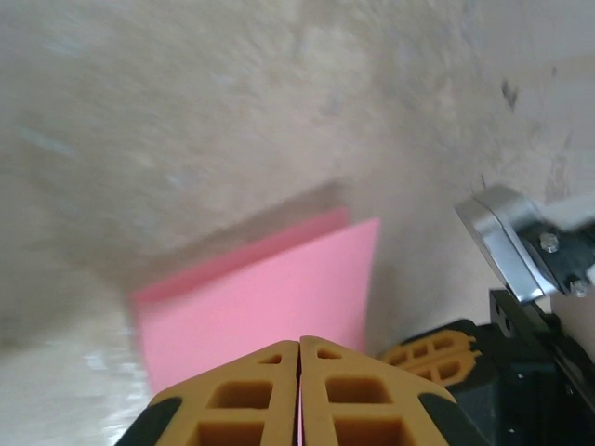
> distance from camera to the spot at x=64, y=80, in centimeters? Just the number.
9.1
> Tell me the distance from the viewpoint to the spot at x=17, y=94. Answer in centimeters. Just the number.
8.5
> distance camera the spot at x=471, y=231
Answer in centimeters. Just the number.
15.7
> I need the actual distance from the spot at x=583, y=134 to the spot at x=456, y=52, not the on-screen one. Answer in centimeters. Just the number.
30.9
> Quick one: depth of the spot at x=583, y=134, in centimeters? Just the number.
41.2
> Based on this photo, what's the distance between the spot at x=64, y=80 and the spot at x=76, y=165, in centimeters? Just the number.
2.2
